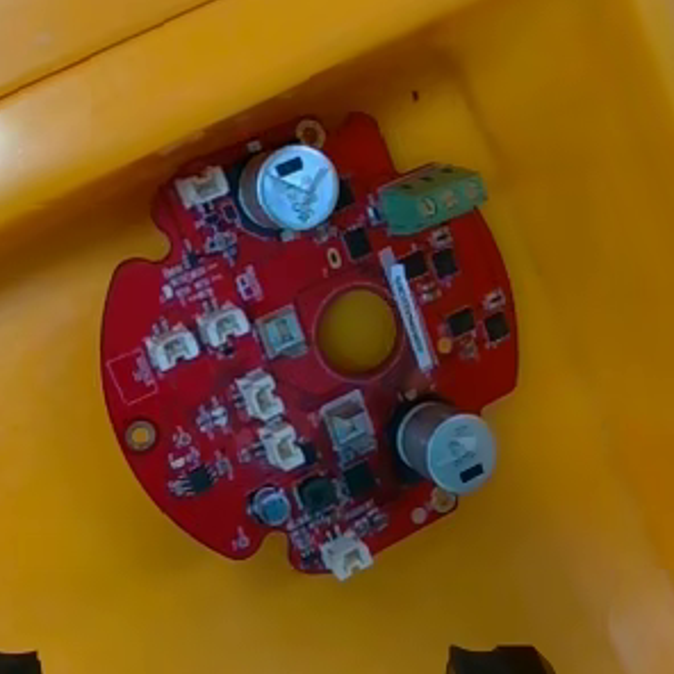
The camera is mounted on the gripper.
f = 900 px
How wide is the silvery round component at pixel (x=297, y=190) from the gripper's point of view?

0.7 inches, roughly.

How far away does the silvery round component at pixel (x=297, y=190) sit from the point where this was shot?

That's 6.5 inches.

